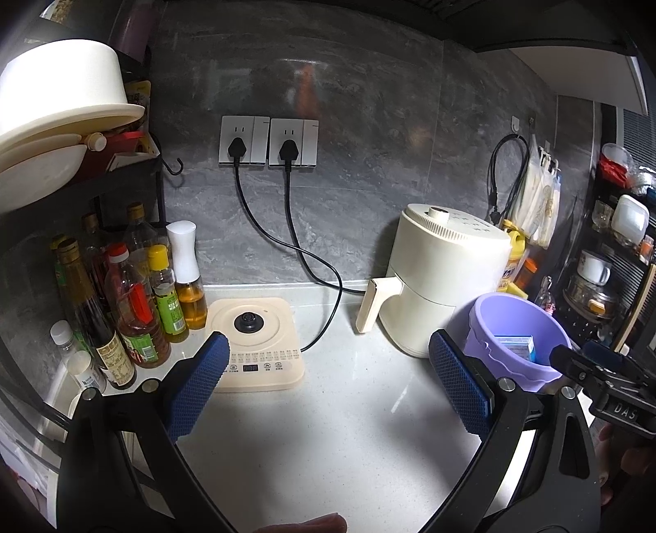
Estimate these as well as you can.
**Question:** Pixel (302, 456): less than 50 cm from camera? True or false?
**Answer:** True.

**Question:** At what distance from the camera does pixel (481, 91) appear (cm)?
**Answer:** 43 cm.

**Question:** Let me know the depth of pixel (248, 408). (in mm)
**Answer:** 319 mm.

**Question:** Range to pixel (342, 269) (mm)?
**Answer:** 572 mm.

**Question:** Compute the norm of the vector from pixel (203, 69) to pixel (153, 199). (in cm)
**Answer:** 25 cm.

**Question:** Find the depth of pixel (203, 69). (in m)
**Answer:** 0.30 m.

